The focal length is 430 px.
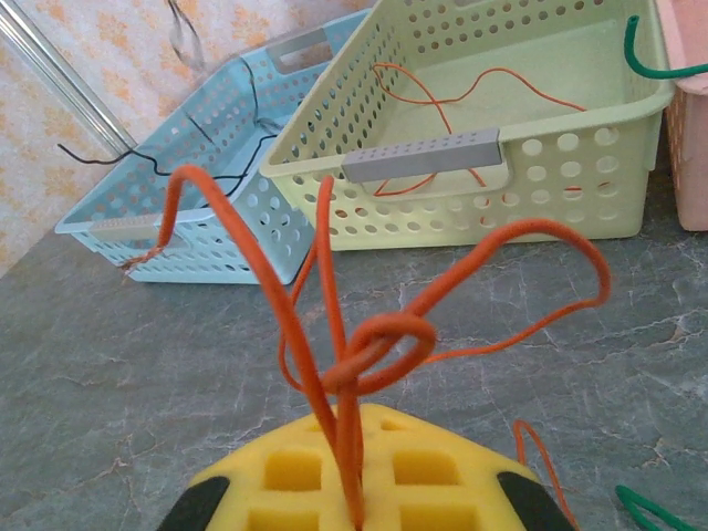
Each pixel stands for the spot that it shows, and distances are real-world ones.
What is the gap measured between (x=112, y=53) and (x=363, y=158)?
597 millimetres

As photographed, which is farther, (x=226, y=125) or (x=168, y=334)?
(x=226, y=125)

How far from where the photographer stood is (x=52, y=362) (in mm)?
378

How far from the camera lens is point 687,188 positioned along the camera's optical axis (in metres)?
0.191

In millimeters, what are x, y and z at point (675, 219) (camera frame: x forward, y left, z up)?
(221, -163, 22)

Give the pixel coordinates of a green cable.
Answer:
(632, 44)

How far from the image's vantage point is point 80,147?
703mm

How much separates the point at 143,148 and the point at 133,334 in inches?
7.24

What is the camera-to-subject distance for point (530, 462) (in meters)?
0.173

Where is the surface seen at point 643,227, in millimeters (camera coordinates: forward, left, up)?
(225, -150, 18)

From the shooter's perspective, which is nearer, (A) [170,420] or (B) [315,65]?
(A) [170,420]

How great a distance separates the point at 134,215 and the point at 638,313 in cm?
40.7

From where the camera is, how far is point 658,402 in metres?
0.169

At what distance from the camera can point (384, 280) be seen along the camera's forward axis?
277 mm

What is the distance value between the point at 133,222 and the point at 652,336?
0.304 meters

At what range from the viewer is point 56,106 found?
67.5cm

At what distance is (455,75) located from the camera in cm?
41.7

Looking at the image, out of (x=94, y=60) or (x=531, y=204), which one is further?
(x=94, y=60)

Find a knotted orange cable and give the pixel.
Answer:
[376, 343]
